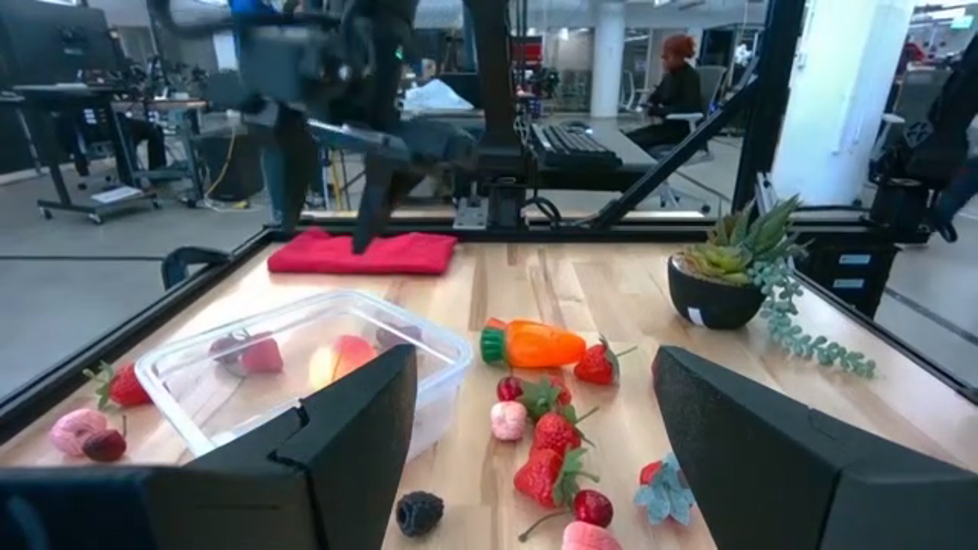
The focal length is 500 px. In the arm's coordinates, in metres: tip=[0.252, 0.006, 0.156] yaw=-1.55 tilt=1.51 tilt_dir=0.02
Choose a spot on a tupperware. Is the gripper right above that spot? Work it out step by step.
Tupperware: at (307, 375)
Where the gripper would land: below the picture
Error right in the picture ≈ -0.155 m
Error up in the picture ≈ 0.227 m
Picture right, in the arm's axes = (cos(yaw), sin(yaw)) = (cos(-1.55), sin(-1.55)) = (0.021, -1.000)
Picture up, in the arm's axes = (-sin(yaw), cos(yaw)) = (1.000, 0.021)
Move = error right × picture right + error up × picture up = -0.155 × (0.021, -1.000) + 0.227 × (1.000, 0.021) = (0.224, 0.160) m
Target = tip + move = (0.252, 0.006) + (0.224, 0.160) = (0.476, 0.166) m
Distance to move = √(0.224² + 0.160²) = 0.275 m
Lined up (within 0.02 m)? 0.275 ≥ 0.02, so no
